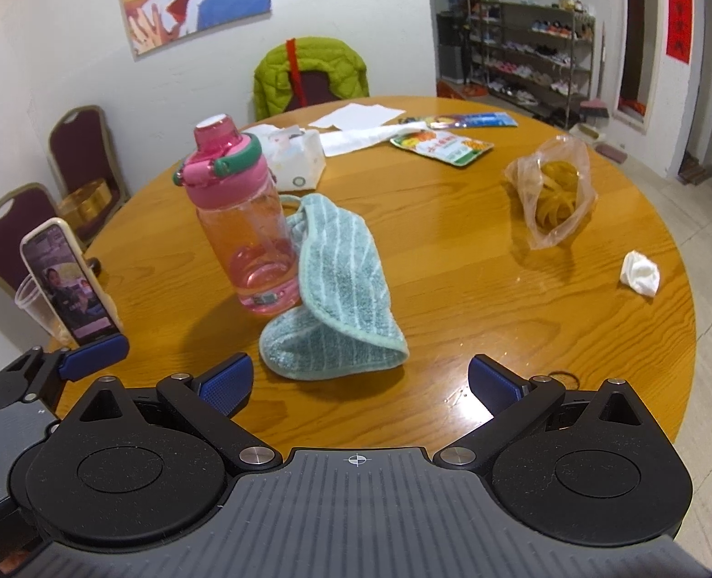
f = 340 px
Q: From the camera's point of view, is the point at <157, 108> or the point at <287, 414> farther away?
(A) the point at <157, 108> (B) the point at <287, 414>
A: (A)
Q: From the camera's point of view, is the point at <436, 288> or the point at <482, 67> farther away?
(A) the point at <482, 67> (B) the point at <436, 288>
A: (A)
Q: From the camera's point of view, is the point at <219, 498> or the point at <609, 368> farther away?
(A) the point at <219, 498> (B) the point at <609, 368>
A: (B)
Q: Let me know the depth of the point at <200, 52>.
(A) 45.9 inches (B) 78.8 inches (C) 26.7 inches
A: (A)
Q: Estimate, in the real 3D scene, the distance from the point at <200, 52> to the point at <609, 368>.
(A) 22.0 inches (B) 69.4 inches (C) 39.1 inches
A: (B)
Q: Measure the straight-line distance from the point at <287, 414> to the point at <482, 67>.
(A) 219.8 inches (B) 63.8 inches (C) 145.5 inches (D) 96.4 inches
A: (C)
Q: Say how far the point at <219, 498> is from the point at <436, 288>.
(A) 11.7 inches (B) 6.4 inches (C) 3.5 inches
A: (A)
